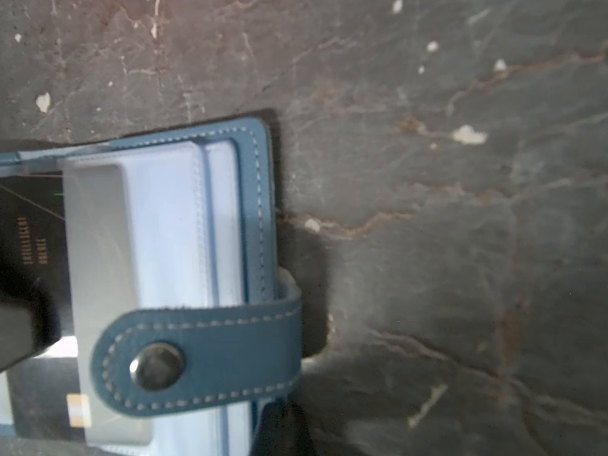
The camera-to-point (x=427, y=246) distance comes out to 0.080 meters.
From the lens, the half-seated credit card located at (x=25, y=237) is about 0.106 meters away.
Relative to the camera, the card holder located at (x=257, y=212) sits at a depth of 0.088 meters.
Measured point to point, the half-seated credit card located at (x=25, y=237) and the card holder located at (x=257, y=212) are 0.082 meters apart.
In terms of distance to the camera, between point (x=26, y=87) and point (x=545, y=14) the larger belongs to point (x=26, y=87).
